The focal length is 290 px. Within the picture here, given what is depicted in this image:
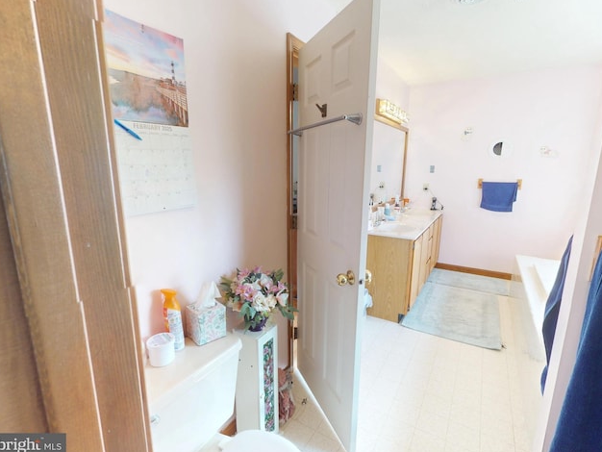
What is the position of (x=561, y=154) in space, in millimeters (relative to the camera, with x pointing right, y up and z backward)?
(2912, 802, -3318)

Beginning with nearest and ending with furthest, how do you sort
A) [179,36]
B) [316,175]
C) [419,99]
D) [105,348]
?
[105,348] < [179,36] < [316,175] < [419,99]

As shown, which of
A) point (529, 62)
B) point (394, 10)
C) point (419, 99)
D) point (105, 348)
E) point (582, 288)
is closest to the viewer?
point (105, 348)

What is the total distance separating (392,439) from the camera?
1.55 m

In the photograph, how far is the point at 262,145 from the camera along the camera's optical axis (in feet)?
4.98

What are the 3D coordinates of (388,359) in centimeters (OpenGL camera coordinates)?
(66, -101, -223)

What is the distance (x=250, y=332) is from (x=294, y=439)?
707 mm

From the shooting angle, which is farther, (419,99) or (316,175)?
(419,99)

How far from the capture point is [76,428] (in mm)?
255

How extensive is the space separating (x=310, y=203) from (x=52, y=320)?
142cm

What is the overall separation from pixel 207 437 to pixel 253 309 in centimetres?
49

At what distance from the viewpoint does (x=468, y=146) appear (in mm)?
3745

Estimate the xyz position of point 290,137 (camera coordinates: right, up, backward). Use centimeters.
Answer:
(-6, 51, -169)

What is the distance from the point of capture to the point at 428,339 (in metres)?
2.48

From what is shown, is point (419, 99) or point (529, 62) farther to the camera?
point (419, 99)

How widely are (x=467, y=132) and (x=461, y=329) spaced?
2459 millimetres

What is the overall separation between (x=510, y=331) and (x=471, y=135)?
7.74 ft

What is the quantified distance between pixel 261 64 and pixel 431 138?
3170 mm

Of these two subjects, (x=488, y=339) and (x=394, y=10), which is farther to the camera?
(x=488, y=339)

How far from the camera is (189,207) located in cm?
118

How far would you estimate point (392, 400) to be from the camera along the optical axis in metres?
1.82

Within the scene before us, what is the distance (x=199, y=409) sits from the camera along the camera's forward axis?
3.44ft

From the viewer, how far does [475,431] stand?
1.61 m
